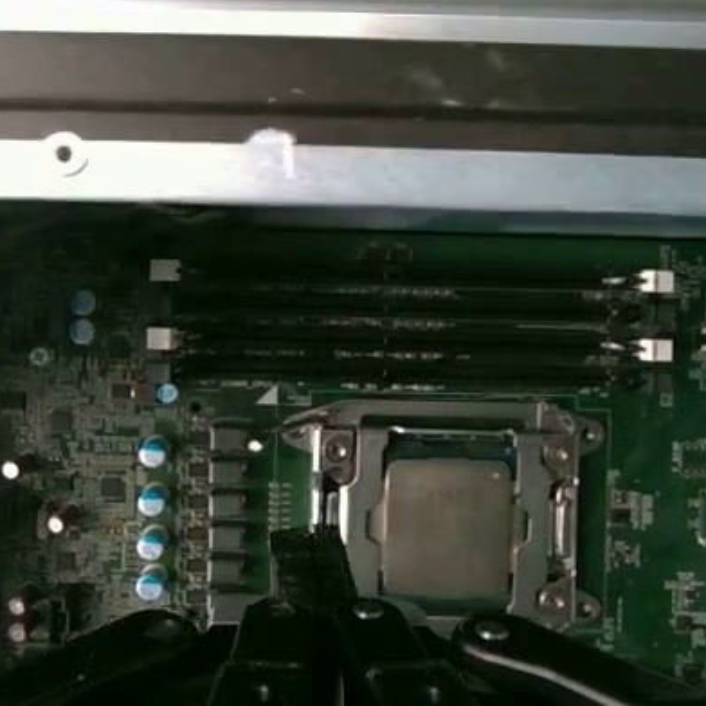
To grasp the cpu, what opening width is needed? Roughly is fine.
Answer:
40 mm
How far back from the lens is the cpu? Roughly is fine.
Answer:
220 mm
